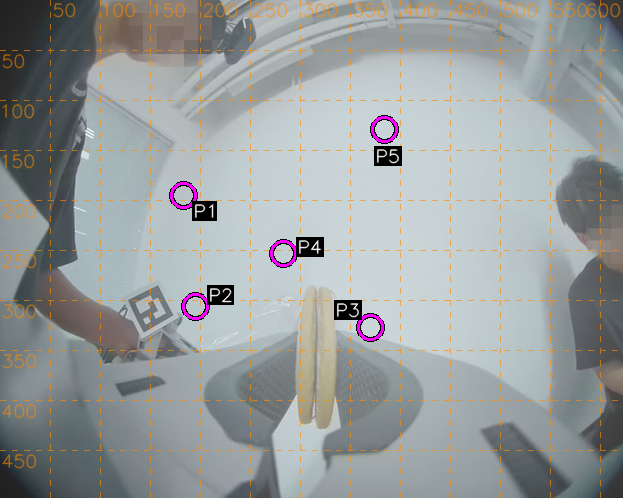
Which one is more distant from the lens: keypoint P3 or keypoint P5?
Keypoint P5 is further.
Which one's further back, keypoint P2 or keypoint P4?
Farther: keypoint P2
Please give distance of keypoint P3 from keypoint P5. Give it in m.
They're about 0.834 m apart.
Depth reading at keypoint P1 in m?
Approximately 1.215 m.
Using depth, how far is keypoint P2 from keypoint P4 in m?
Roughly 0.610 m.
